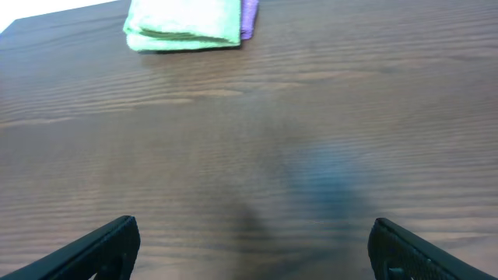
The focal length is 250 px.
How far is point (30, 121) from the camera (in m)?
0.33
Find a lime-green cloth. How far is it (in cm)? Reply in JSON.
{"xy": [168, 24], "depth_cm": 32.4}
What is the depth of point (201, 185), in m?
0.23
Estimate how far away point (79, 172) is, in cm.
26.6
